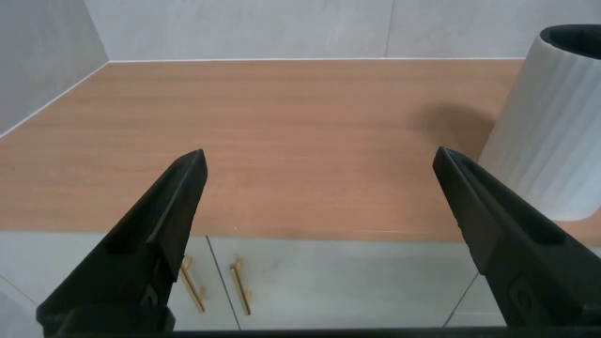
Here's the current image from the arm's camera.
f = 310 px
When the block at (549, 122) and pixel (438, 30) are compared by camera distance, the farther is pixel (438, 30).
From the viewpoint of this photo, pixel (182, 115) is 59.9 cm away.
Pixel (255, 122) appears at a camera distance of 57.1 cm.
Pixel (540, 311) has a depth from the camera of 7.1 cm.
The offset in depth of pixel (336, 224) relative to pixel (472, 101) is -23.9 cm.
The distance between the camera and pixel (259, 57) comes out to 82.1 cm.
